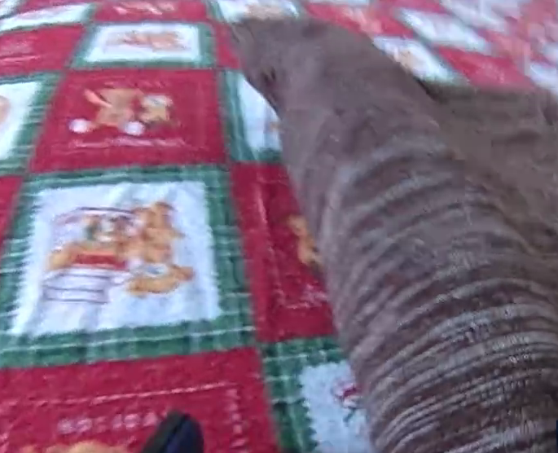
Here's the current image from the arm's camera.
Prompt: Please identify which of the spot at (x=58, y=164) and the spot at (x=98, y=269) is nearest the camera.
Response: The spot at (x=98, y=269) is nearer.

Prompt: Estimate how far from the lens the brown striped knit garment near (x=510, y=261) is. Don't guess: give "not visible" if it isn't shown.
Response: Around 0.120m.

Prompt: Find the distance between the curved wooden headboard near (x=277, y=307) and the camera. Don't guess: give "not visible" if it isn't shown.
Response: not visible

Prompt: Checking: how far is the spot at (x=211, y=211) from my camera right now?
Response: 0.204m from the camera.

